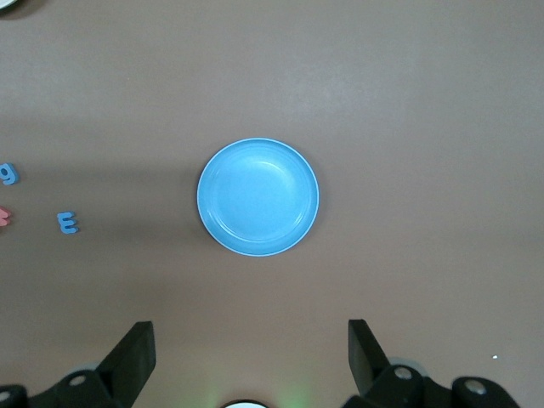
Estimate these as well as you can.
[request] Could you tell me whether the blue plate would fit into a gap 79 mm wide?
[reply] nope
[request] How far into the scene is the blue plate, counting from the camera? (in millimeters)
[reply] 551
